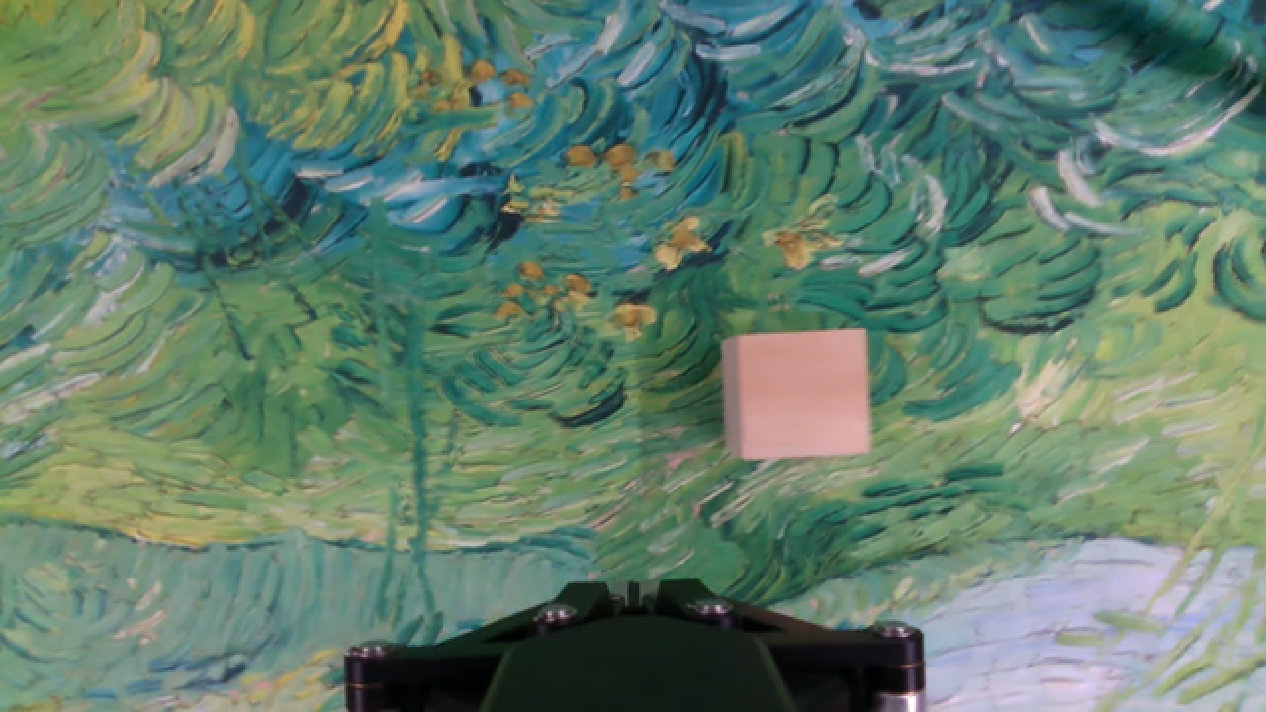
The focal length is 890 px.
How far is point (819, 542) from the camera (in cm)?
47.8
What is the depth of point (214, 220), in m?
0.465
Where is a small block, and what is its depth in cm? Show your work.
Location: (798, 374)
Edges: (793, 332), (800, 455)
Size in pixels = √((800 − 793)² + (455 − 332)²) = 123 px
Real size ≈ 5.8 cm
Distance = focal length × real size ÷ size in pixels = 890 × 5.8 ÷ 123 = 42.0 cm
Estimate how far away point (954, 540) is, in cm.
48.2
